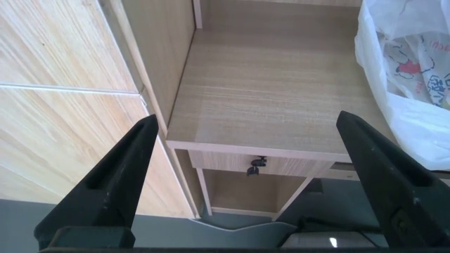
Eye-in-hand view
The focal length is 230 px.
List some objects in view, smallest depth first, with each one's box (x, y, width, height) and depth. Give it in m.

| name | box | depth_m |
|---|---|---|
| wooden cabinet | [0, 0, 203, 218] | 0.286 |
| white plastic bag | [355, 0, 95, 170] | 0.523 |

